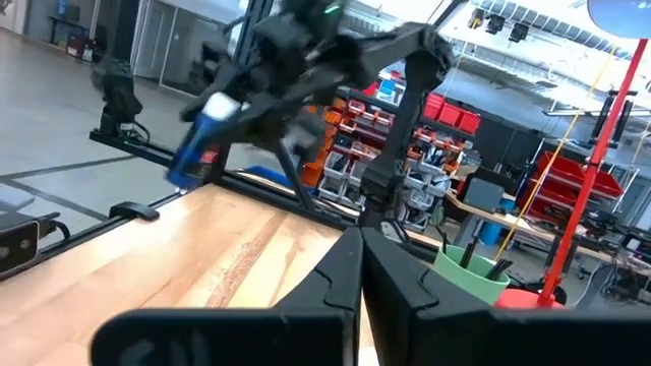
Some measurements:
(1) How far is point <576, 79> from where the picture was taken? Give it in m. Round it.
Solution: around 4.06 m
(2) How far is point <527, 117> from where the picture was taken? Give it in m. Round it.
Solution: around 4.40 m
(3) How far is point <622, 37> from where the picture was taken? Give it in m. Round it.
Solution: around 0.46 m
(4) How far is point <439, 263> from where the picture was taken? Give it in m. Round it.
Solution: around 0.40 m
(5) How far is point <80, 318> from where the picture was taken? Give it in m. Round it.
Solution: around 0.28 m
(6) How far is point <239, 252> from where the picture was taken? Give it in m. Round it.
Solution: around 0.48 m
